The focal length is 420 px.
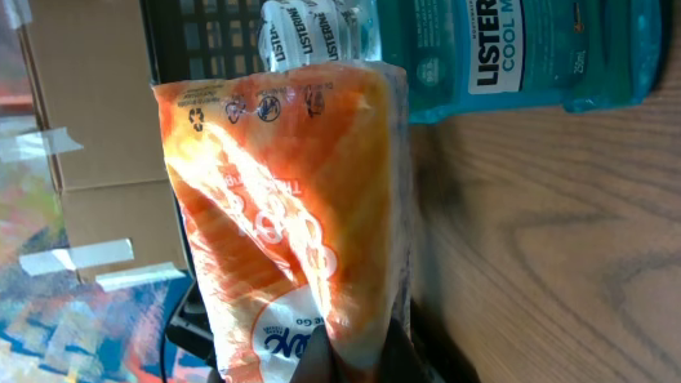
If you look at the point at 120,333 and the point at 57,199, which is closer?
the point at 57,199

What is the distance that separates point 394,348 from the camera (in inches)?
3.01

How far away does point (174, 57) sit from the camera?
446mm

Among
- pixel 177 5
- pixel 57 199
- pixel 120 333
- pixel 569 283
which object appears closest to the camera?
pixel 569 283

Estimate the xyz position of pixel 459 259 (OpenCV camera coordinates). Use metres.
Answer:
(0.116, 0.066, 0.401)

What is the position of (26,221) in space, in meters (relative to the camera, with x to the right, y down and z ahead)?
(-0.667, 0.063, 0.892)

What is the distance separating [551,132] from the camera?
0.259 meters

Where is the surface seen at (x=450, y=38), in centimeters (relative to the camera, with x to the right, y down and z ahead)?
(4.3, -5.9, 16.2)

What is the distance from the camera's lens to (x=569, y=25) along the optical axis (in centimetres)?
17.3

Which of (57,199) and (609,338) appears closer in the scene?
(609,338)

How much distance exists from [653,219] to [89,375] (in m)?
1.154

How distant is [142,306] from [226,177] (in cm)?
102.8

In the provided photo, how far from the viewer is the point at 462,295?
1.324 feet

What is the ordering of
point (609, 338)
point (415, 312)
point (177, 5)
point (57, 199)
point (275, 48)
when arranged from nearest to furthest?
1. point (275, 48)
2. point (609, 338)
3. point (177, 5)
4. point (415, 312)
5. point (57, 199)

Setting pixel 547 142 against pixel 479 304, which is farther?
pixel 479 304

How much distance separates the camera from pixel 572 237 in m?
0.250

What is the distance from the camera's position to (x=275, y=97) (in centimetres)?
7.9

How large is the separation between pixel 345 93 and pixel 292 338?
61 mm

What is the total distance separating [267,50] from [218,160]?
0.087 m

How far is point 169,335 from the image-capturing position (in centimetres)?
41.9

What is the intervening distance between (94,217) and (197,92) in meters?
0.979

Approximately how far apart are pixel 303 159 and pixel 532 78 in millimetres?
135

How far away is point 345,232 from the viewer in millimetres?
79
